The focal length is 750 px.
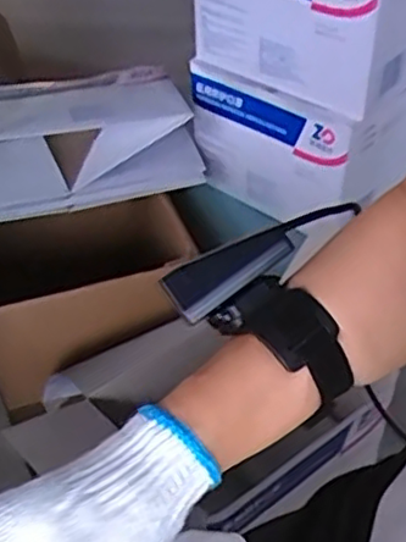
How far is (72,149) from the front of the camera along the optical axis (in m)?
1.024

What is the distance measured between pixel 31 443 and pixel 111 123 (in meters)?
0.471

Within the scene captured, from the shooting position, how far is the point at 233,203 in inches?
43.82

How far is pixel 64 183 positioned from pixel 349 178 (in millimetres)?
381

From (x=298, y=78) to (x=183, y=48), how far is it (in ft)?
6.515

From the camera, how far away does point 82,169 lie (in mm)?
1032

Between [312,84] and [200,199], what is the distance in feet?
0.792

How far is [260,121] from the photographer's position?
1.036 meters

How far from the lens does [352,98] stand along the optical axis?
0.915 metres

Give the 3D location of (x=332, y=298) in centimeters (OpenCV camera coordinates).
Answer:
(6.6, 1.4, 38.2)

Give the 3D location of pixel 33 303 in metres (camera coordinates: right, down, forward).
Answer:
(-0.202, 0.040, 0.901)

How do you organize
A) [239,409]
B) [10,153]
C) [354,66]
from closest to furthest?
[239,409]
[354,66]
[10,153]

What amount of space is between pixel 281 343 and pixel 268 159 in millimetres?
701

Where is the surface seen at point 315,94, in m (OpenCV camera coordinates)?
(0.140, -0.217, 0.954)

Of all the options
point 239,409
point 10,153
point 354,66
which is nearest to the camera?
point 239,409

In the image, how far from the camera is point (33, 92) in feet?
3.587

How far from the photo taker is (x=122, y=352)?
34.19 inches

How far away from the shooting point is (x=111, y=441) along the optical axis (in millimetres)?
356

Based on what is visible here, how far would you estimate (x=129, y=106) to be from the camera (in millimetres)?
1061

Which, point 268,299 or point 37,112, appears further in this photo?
point 37,112

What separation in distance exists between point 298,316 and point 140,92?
0.772 m

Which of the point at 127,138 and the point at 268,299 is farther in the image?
the point at 127,138

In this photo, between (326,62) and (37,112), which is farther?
(37,112)
